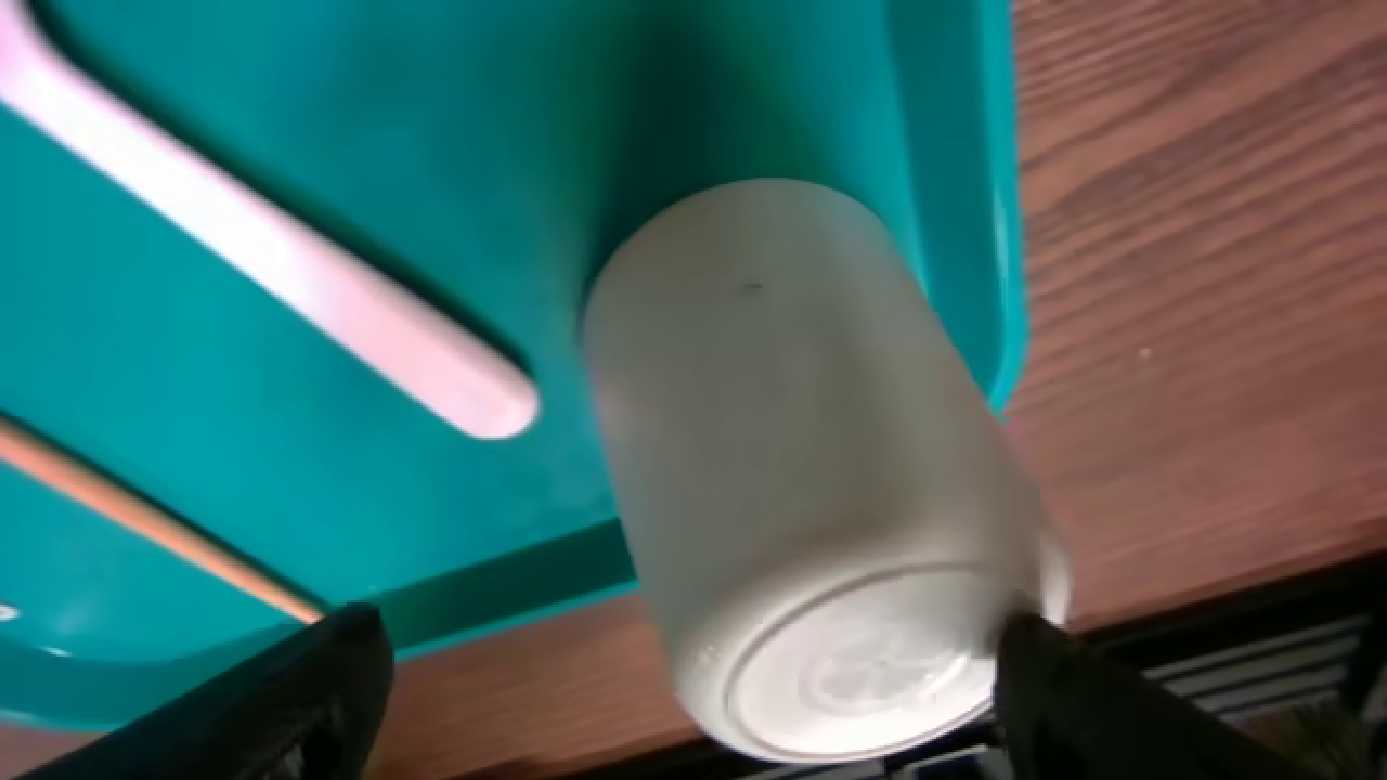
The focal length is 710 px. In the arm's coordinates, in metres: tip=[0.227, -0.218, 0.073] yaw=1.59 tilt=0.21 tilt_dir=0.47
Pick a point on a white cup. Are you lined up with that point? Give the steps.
White cup: pixel (839, 538)
Going straight down, the gripper lands at: (688, 640)
Gap right in the image: about 0.018 m
Gap up in the image: about 0.019 m
Image right, in the arm's axes = (cos(yaw), sin(yaw)) = (cos(1.59), sin(1.59)) = (-0.019, 1.000)
Image up, in the arm's axes = (-sin(yaw), cos(yaw)) = (-1.000, -0.019)
Move = gap right * image right + gap up * image up = 0.018 * (-0.019, 1.000) + 0.019 * (-1.000, -0.019) = (-0.019, 0.018) m
Target = tip + move = (0.227, -0.218) + (-0.019, 0.018) = (0.208, -0.200) m
Length of the move = sqrt((-0.019)^2 + 0.018^2) = 0.026 m
Lined up (within 0.02 m)? 0.026 >= 0.02, so no
